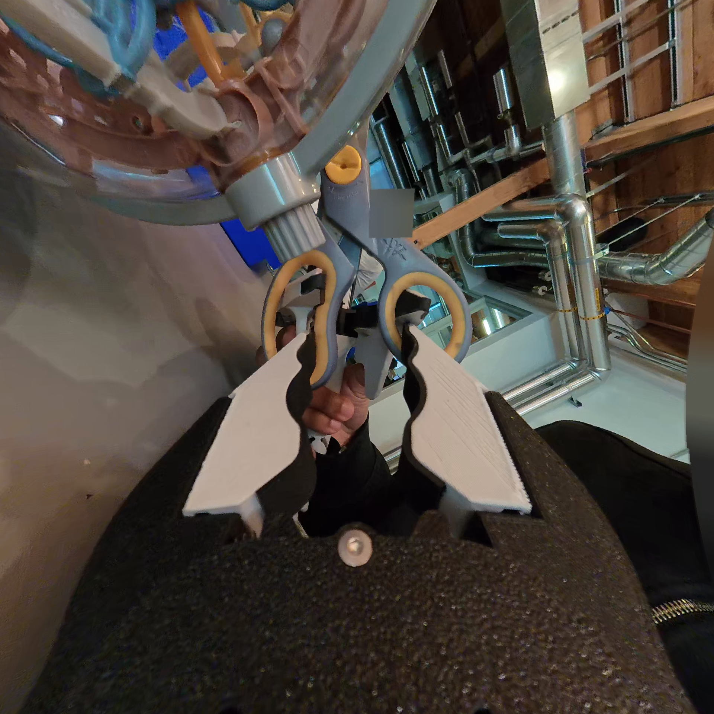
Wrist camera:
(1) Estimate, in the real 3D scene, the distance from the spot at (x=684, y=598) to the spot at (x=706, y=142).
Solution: 329 cm
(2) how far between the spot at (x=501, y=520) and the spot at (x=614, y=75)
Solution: 324 cm
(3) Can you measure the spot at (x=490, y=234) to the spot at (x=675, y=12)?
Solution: 196 cm
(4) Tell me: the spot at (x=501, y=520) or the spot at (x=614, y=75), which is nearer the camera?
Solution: the spot at (x=501, y=520)
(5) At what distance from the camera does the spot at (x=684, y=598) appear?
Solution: 19 cm
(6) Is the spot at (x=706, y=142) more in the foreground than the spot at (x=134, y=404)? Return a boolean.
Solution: false
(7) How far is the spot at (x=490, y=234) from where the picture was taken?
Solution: 368 cm
